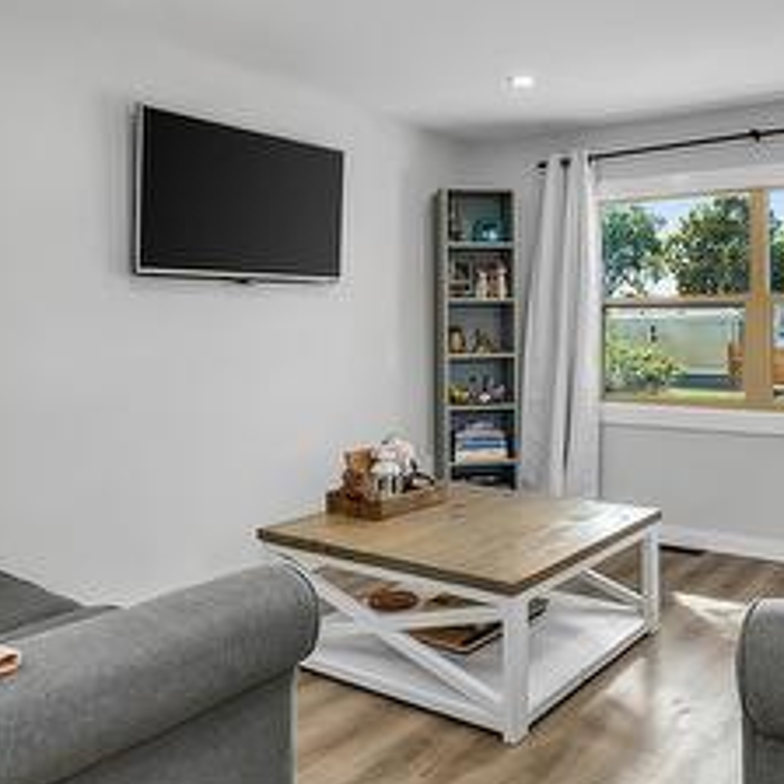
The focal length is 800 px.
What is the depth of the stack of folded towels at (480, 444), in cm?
481.2
